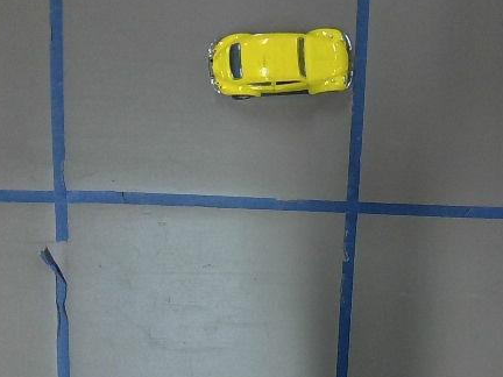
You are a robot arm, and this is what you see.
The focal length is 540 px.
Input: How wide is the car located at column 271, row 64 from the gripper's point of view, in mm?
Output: The width of the car located at column 271, row 64 is 44 mm.
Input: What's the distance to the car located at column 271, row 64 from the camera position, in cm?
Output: The car located at column 271, row 64 appears at a camera distance of 41 cm.
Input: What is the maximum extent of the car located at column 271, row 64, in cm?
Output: A ruler laid along the car located at column 271, row 64 would read about 11 cm.
